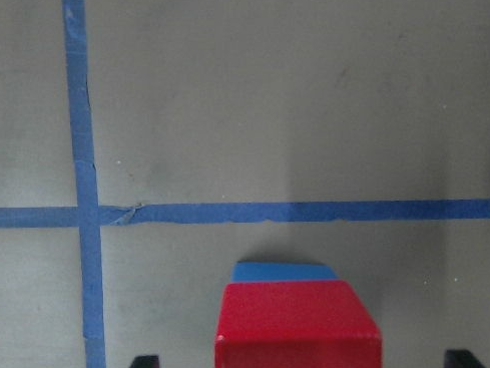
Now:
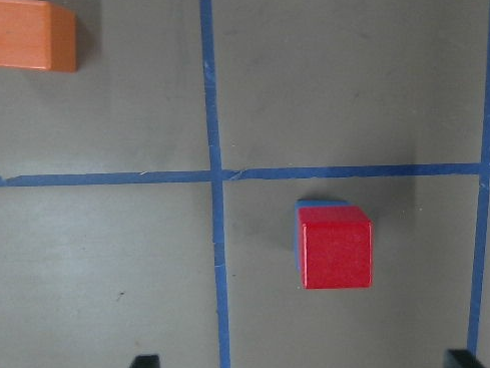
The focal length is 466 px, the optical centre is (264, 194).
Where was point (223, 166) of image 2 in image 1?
[102, 200]
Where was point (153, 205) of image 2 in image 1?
out of view
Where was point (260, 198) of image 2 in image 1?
[168, 257]
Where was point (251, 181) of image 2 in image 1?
[152, 227]
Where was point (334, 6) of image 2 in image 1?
out of view
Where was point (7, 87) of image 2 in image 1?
out of view
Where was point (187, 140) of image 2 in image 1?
[35, 151]
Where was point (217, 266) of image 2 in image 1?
out of view
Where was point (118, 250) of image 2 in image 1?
out of view
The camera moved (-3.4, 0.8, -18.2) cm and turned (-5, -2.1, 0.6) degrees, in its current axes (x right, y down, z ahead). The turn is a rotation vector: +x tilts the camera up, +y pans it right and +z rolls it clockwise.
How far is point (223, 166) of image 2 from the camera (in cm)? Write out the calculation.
Same point in image 1: (102, 200)
Lens distortion: small
With the camera's turn undone = (102, 200) rotated by (5, 2.1, -0.6) degrees = (120, 161)
Shift in x = 120 - 223 = -103 px
Pixels from centre = 120 - 264 = -144 px
Depth = (focal length × move right - pixels from centre × move ahead) / shift = (466 × (-3.4) - (-144) × (-18.2)) / (-103) = (-1584.4 - 2620.8) / (-103) = -4205.2 / (-103) = 40.8 cm
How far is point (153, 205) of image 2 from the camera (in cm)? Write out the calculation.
Same point in image 1: out of view, so can't triangulate
Depth by eye ≈ 41.6 cm
